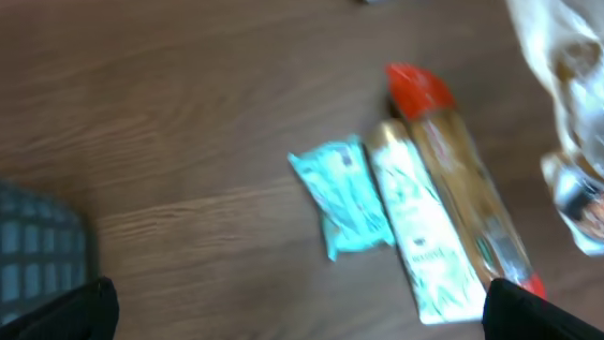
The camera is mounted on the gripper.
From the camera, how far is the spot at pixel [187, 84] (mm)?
Close to 451 mm.
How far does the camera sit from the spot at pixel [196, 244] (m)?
It's 0.41 m away.
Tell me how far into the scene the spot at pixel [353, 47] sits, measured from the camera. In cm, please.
Around 45 cm.
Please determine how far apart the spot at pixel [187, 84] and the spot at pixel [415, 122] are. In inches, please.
Approximately 11 in.
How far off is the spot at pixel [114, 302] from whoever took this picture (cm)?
The camera is 9 cm from the spot at pixel [114, 302].
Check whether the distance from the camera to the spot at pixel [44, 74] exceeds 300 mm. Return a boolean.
True
